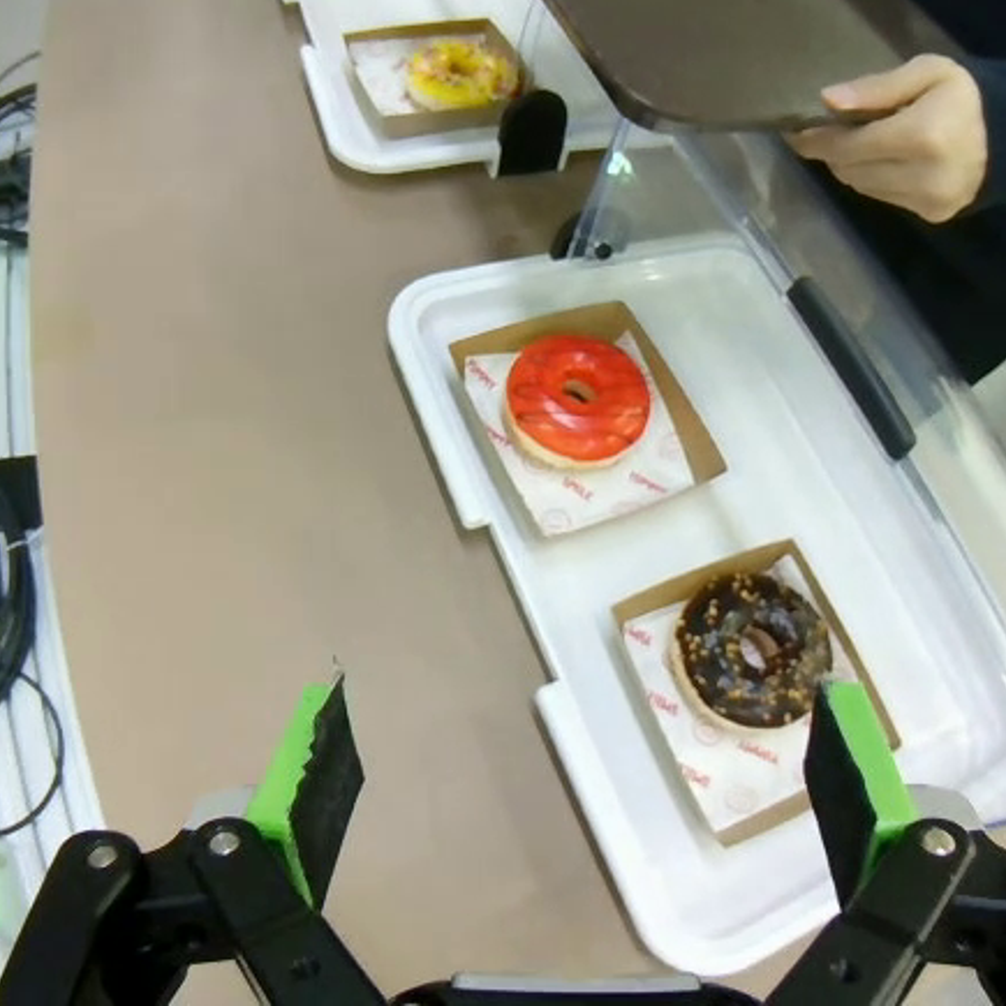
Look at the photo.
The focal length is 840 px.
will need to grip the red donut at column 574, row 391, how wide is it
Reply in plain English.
Looks like 8.9 cm.
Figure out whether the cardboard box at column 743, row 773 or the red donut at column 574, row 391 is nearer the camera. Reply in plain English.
Looks like the cardboard box.
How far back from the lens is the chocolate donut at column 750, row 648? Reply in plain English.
Maybe 44.9 cm.
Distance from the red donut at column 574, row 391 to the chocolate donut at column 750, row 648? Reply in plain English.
Somewhere around 18.6 cm.
